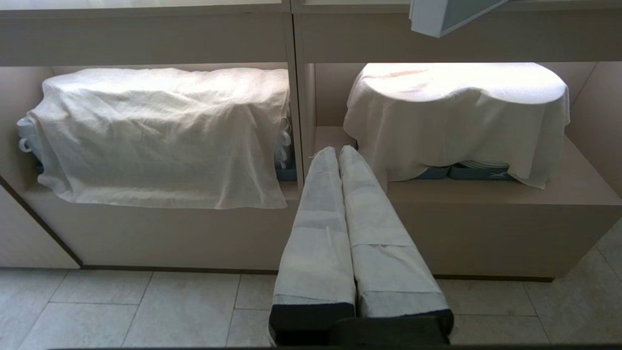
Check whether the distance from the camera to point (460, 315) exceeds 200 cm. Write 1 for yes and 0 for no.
0
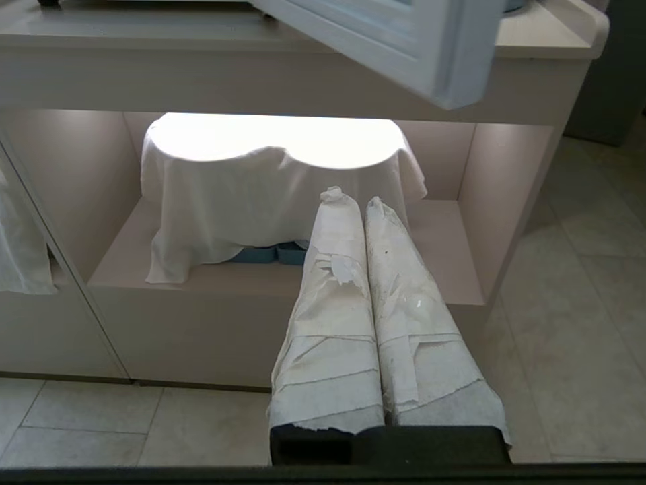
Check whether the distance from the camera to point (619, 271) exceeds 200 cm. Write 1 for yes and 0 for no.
0
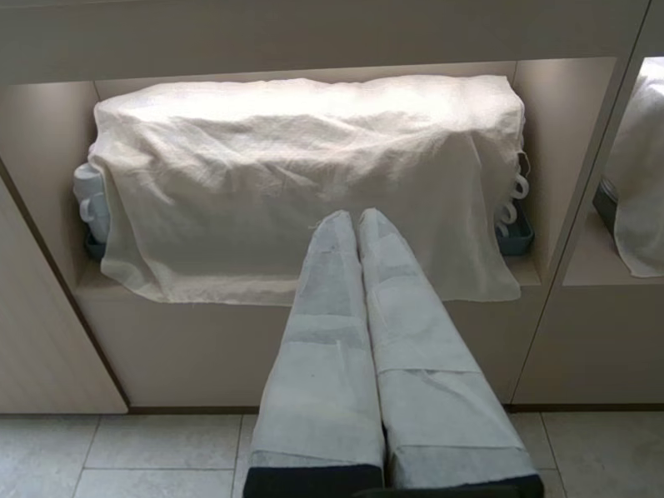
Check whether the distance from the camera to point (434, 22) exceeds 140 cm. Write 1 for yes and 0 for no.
0
